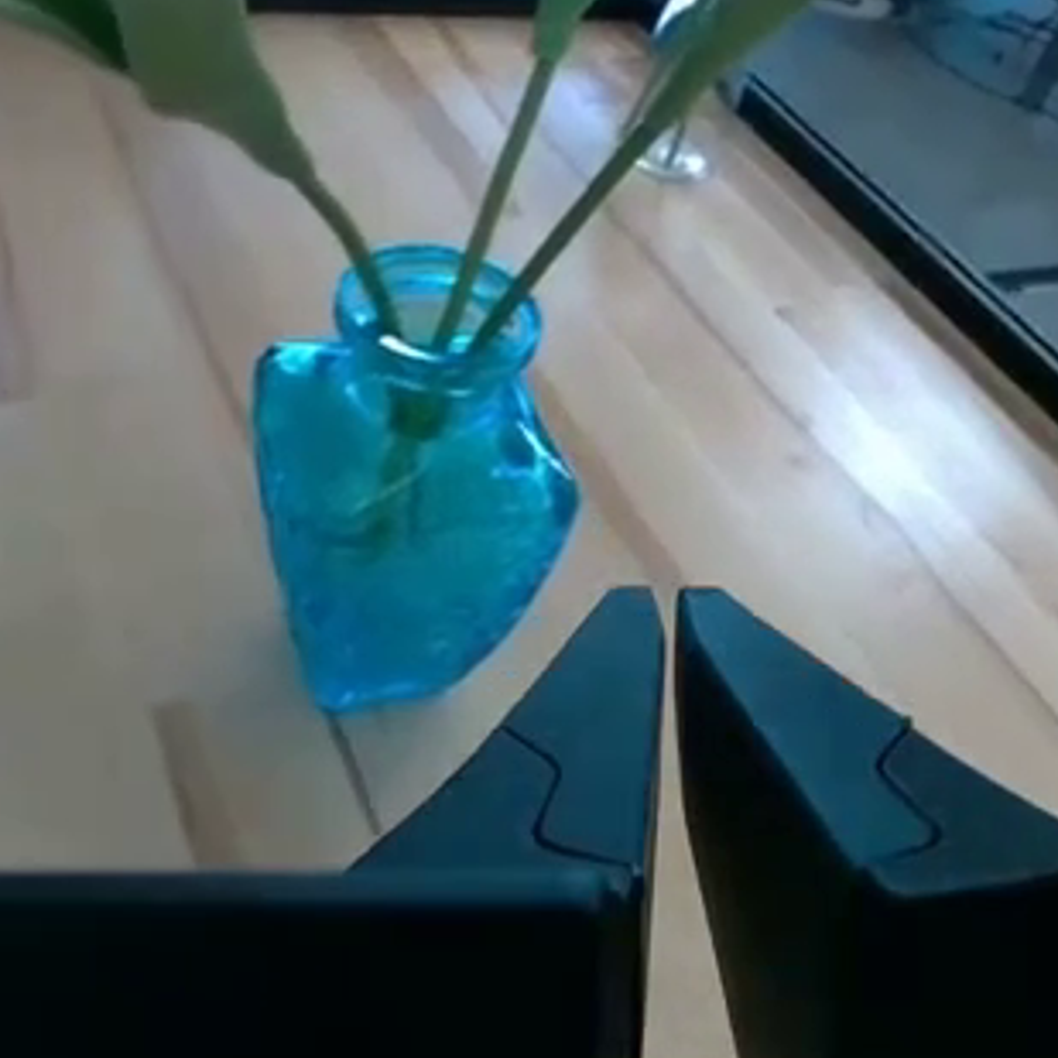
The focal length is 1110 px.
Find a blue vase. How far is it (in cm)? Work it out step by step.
Position in the image: (419, 481)
Opposite edges: (264, 505), (548, 441)
Size in pixels = sqrt((548 - 264)^2 + (505 - 441)^2) = 291 px
True size: about 7.3 cm
Distance = focal length * true size / size in pixels = 1110 * 7.3 / 291 = 27.8 cm
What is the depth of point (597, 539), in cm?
38.5
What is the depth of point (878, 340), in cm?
51.9
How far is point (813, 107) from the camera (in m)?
2.710
